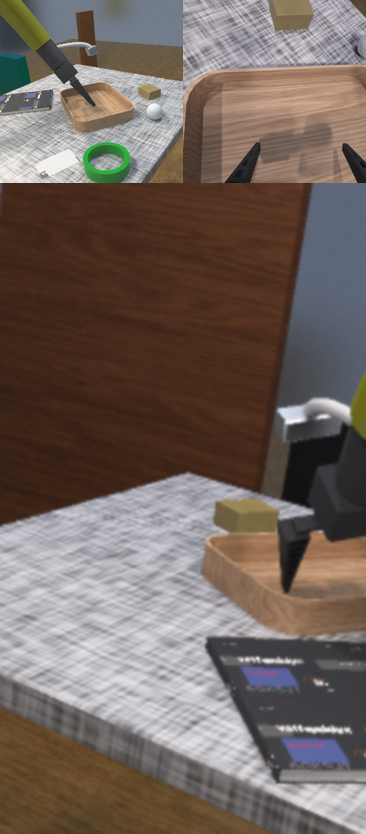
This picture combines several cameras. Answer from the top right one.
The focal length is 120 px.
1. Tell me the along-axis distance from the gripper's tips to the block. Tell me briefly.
8.0 cm from the fingertips.
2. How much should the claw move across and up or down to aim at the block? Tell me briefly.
Shift 1.3 cm left and 15.5 cm up.
